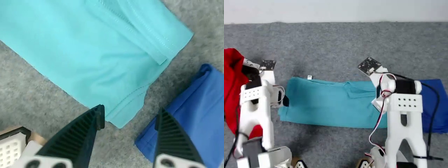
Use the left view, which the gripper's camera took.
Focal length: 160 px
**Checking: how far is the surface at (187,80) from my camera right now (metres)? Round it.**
The surface at (187,80) sits about 0.23 m away.

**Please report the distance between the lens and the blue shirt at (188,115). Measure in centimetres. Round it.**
It's about 21 cm away.

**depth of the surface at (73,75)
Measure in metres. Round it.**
0.20 m.

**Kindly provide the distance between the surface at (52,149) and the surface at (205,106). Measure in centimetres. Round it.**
roughly 20 cm

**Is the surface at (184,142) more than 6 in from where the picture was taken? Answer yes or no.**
no

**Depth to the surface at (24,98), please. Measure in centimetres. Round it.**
The surface at (24,98) sits about 21 cm away.

